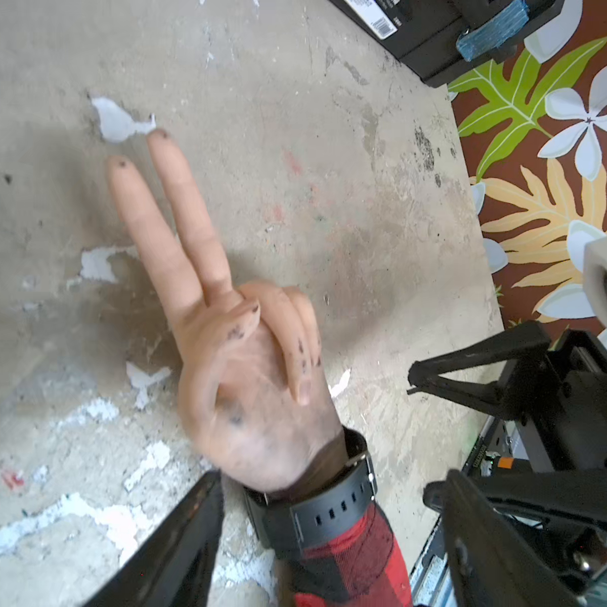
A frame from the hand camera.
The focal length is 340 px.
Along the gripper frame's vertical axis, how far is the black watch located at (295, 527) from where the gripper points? down: 7.3cm
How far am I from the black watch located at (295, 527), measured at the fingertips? about 8.3cm
